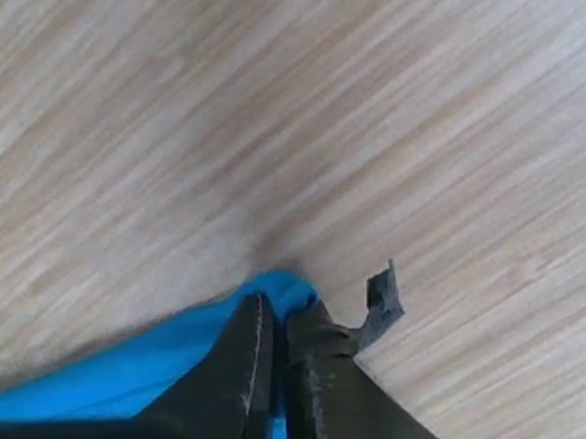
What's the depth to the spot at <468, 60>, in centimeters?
Roughly 12.8 centimeters.
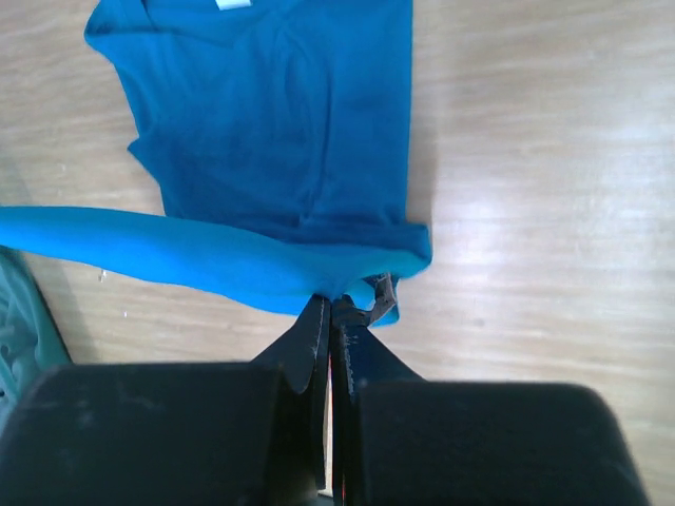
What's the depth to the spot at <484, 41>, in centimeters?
Roughly 23.0 centimeters.
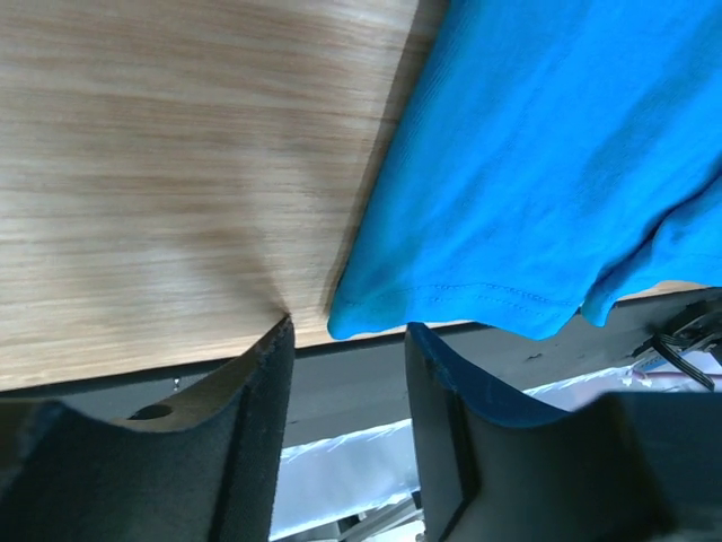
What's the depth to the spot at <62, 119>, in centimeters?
Roughly 7.1 centimeters.
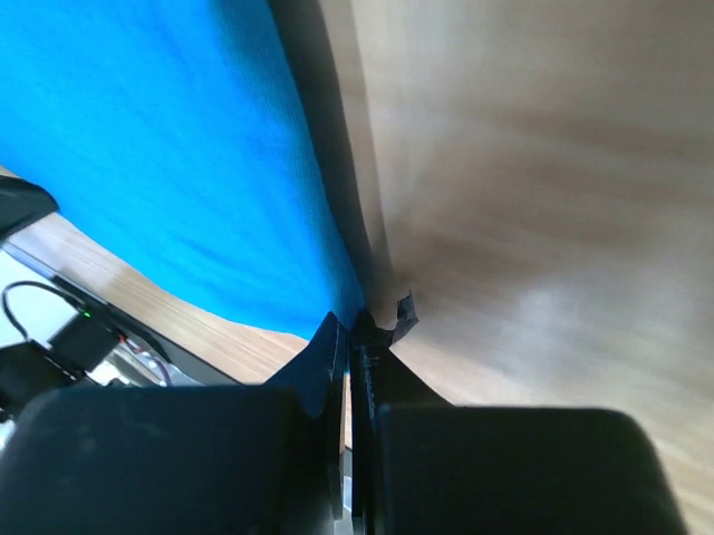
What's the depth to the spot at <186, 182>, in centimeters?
Roughly 13.9 centimeters.
